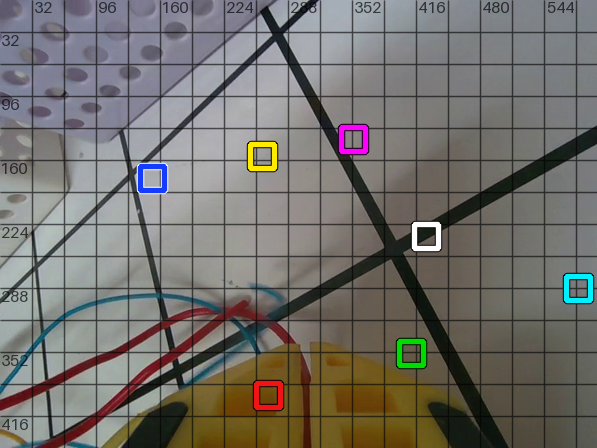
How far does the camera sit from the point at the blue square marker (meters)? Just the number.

0.176

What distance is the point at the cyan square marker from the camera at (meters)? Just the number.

0.084

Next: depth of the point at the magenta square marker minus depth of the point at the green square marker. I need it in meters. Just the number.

0.021

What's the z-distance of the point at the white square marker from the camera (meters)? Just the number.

0.104

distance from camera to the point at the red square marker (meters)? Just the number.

0.072

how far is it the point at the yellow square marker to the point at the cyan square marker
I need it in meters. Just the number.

0.106

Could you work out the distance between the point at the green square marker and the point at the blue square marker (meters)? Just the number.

0.139

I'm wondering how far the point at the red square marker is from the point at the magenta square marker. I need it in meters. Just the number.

0.083

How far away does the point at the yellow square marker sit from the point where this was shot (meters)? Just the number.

0.142

